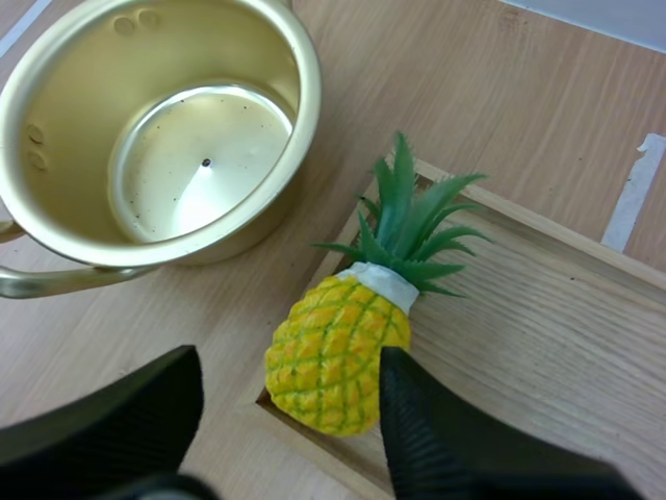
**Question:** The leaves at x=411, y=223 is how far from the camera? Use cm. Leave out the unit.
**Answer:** 17.9

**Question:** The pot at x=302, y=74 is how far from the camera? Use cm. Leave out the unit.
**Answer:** 18.7

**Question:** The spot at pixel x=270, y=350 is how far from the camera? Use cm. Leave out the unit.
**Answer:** 17.2

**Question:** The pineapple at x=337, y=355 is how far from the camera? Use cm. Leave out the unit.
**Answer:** 15.4

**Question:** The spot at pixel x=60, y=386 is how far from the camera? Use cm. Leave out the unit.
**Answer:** 23.0

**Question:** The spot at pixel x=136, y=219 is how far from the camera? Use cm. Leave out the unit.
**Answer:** 25.1

